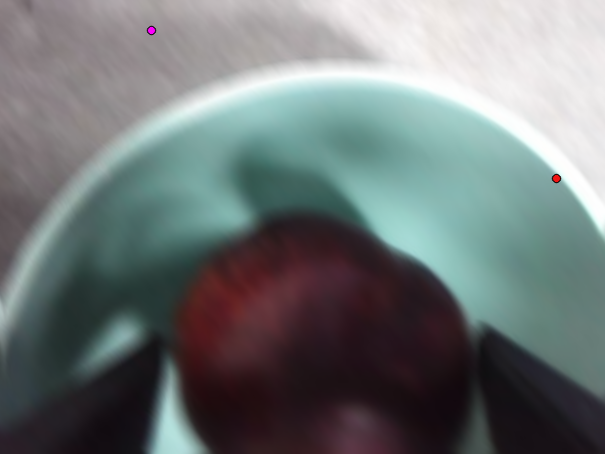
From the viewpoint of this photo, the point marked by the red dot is 115mm away.
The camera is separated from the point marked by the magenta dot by 155mm.
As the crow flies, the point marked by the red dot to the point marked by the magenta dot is 103mm.
